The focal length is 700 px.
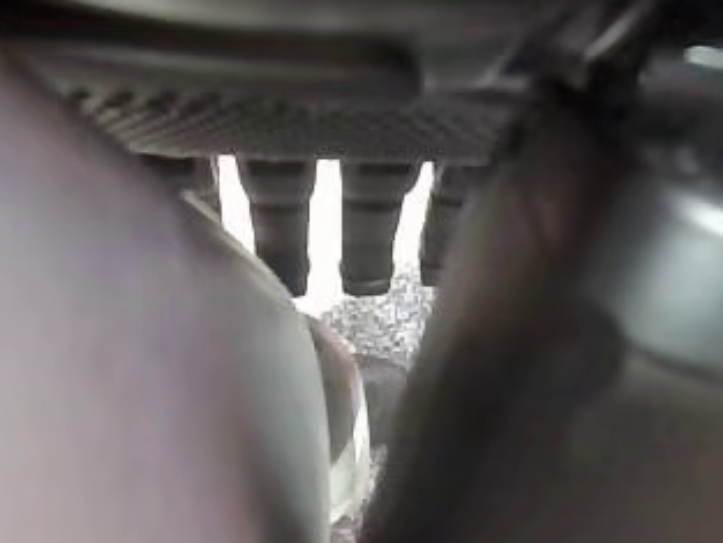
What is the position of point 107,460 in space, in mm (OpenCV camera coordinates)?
(-20, 15, 53)

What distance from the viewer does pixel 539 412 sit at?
0.063 meters

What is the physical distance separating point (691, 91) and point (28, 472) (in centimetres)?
5.8

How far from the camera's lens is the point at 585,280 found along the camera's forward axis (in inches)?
2.35

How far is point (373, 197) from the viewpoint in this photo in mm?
108

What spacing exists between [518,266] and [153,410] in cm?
3.6

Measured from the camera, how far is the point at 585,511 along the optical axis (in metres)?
0.062

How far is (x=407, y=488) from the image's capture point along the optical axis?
0.075 meters

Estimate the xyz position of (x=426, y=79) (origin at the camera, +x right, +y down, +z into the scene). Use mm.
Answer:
(6, -17, 65)

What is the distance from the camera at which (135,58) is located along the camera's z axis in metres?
0.062

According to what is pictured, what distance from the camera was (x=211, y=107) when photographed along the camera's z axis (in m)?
0.070

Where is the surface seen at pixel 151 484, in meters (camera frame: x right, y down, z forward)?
(-0.018, 0.018, 0.057)

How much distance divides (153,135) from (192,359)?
2.4cm

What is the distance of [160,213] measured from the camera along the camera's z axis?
0.070m

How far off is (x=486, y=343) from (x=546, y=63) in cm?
2.5

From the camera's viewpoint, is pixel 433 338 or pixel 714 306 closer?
pixel 714 306

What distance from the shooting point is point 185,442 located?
0.063 meters

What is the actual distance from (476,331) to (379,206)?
2.46 inches

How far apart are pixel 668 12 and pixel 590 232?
0.058 ft
